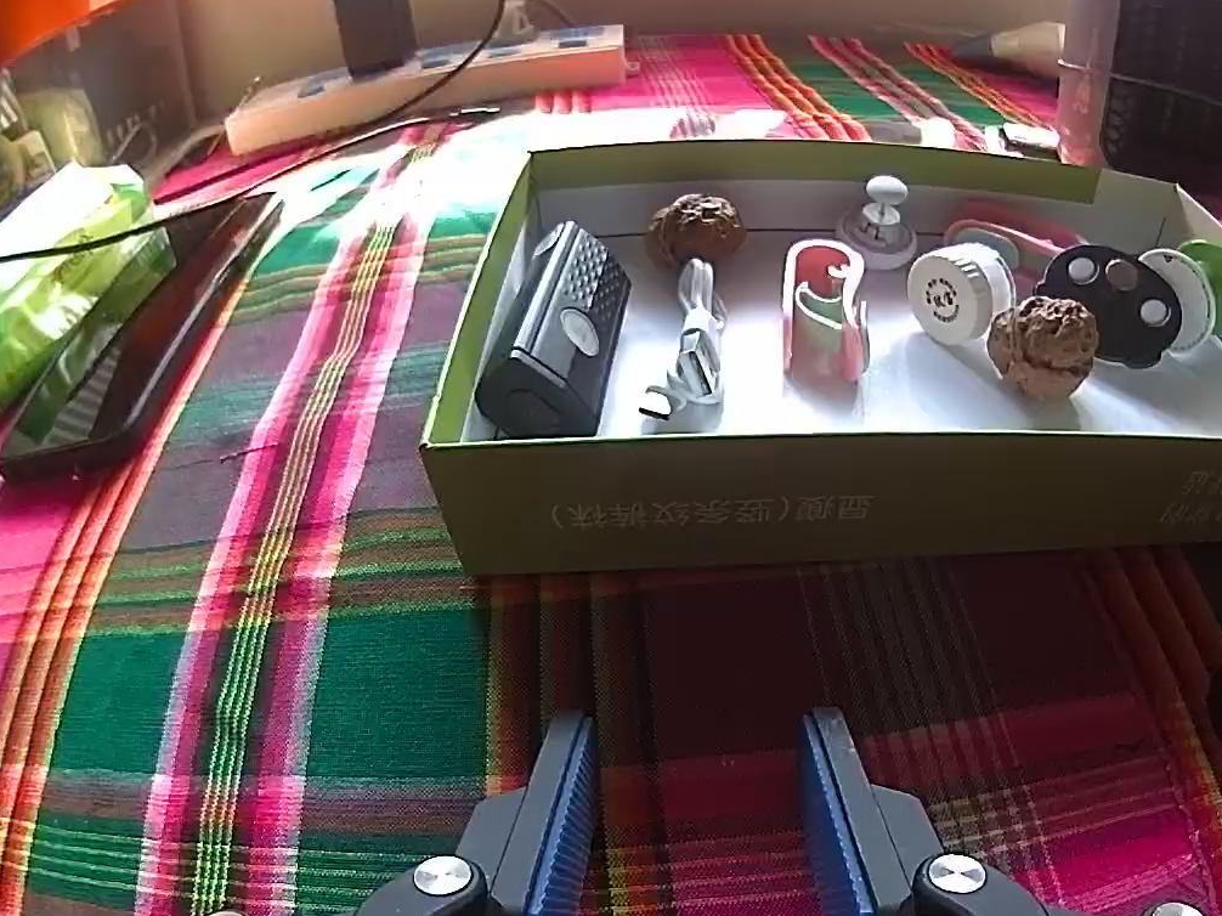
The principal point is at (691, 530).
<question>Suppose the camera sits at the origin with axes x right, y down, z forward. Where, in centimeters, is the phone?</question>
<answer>-22.0, -6.4, 21.4</answer>
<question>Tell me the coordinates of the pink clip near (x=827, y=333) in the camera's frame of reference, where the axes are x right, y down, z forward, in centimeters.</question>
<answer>3.4, -5.4, 18.7</answer>
